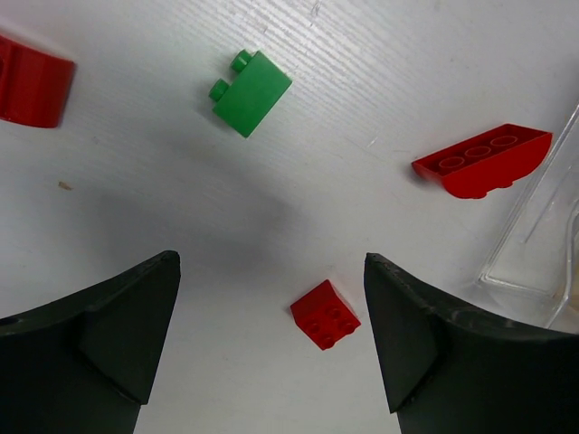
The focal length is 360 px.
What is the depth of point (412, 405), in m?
0.092
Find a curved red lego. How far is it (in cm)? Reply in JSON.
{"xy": [484, 160], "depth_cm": 18.2}
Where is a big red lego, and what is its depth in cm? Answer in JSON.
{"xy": [32, 81], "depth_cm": 14.4}
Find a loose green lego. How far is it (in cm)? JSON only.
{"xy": [251, 93], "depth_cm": 14.9}
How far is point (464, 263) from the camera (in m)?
0.248
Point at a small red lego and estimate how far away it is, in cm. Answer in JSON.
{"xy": [325, 313], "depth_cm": 22.0}
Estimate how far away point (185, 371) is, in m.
0.243
